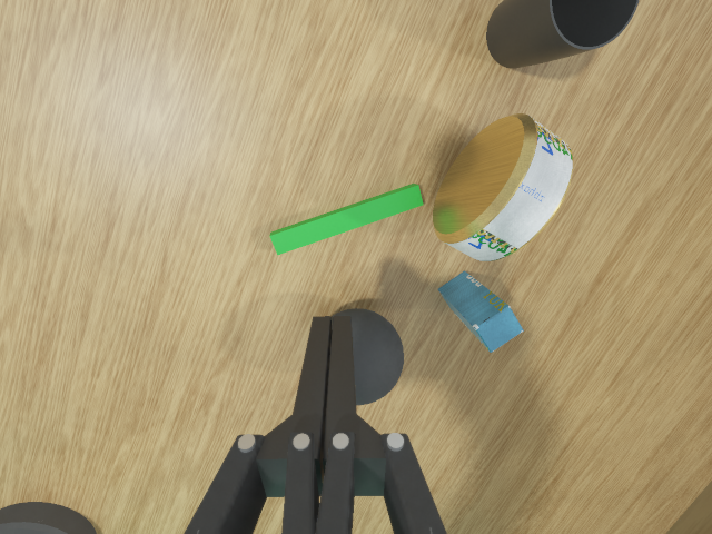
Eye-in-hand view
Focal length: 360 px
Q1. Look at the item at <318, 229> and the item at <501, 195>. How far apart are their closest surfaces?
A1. Around 0.7 cm

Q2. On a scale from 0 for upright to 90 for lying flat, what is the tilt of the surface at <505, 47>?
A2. Around 4 deg

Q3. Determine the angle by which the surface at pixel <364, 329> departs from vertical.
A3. Around 28 deg

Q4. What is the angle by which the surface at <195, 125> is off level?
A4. Around 0 deg

